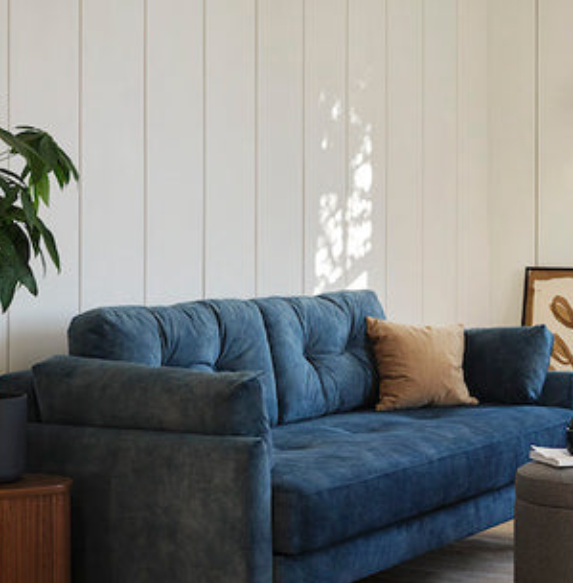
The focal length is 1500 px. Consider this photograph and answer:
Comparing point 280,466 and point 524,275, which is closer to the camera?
point 280,466

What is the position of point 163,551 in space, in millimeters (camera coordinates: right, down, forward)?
(-321, 678, 3939)

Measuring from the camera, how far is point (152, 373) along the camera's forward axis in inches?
160

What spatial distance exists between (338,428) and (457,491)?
46 centimetres

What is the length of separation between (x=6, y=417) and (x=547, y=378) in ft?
8.48

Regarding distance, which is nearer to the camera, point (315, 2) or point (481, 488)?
point (481, 488)

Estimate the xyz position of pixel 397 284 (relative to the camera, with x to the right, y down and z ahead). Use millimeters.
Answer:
(480, -30, 6496)

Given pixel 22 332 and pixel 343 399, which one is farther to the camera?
pixel 343 399

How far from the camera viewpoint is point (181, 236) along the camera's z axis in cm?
516

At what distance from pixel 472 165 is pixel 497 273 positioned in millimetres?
551

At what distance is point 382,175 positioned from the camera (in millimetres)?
6363

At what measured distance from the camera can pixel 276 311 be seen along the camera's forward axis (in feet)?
17.0

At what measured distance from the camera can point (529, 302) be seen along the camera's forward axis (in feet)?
23.5

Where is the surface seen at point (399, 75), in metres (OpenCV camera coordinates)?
(0.49, -0.94, 6.51)

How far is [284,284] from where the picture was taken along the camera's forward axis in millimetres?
5718

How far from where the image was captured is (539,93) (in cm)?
719

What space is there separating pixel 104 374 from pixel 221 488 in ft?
1.60

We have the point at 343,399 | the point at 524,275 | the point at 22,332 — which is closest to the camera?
the point at 22,332

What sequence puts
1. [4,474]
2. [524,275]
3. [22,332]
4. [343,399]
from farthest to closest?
[524,275]
[343,399]
[22,332]
[4,474]

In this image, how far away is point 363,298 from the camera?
5785 millimetres

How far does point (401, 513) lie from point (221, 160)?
1571 mm

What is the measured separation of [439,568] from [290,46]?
6.69 ft

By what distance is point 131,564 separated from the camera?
399 centimetres
